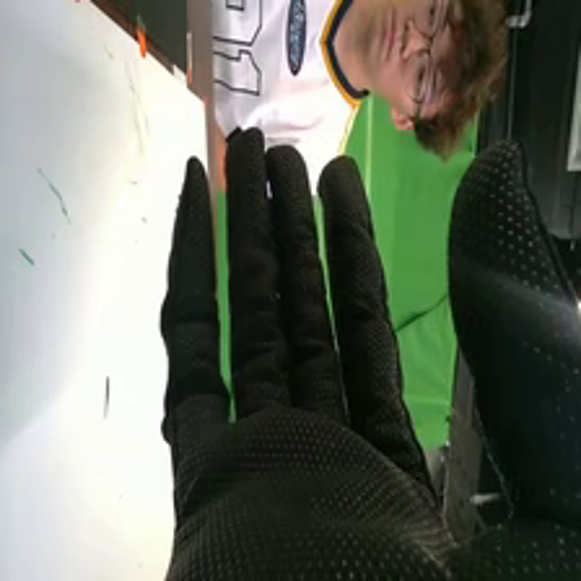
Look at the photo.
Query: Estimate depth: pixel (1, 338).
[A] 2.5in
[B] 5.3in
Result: [B]
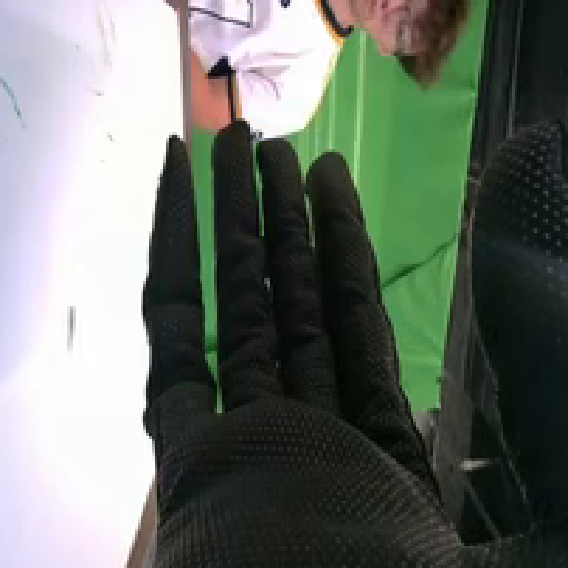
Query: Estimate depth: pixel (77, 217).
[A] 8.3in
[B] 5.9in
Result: [A]
